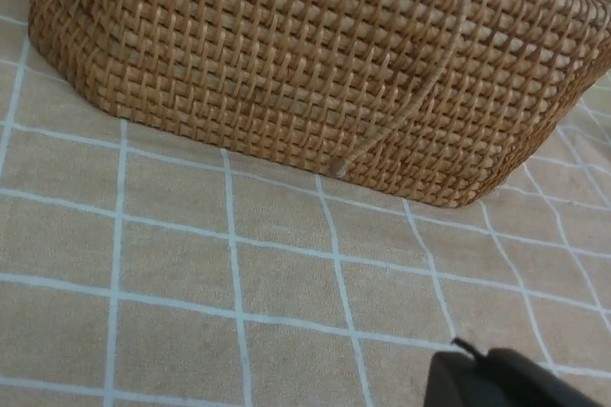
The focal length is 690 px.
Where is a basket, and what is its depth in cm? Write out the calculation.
Pixel: (323, 71)
Edge pixels: (61, 74), (602, 74)
Span in pixels = 602 − 61 = 541 px
Real span ≈ 23.6 cm
Distance = focal length × real span / span in pixels = 690 × 23.6 / 541 = 30.1 cm
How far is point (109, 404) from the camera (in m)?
0.220
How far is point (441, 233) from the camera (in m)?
0.347
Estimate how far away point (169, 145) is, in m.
0.321
